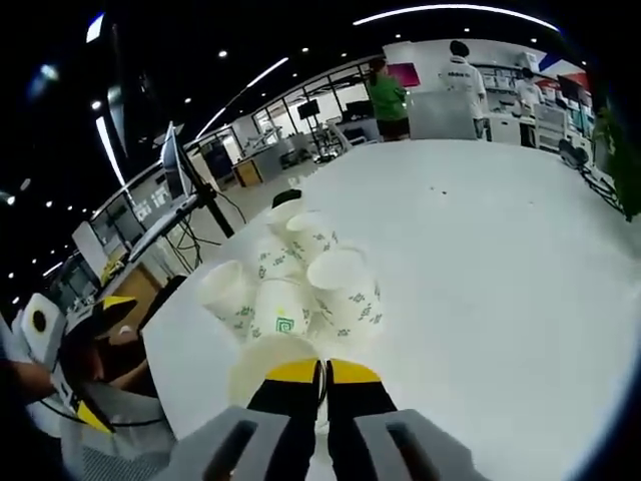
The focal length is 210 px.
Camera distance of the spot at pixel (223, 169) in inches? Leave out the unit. 189.0
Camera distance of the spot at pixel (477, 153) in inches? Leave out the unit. 19.9
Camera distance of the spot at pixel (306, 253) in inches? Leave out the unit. 10.5
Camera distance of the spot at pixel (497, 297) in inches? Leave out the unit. 6.7
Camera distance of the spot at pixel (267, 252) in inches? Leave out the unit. 10.9
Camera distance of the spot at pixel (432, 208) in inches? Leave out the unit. 13.4
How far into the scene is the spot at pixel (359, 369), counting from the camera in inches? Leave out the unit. 3.5
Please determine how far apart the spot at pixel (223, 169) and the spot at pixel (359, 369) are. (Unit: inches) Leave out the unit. 231.5
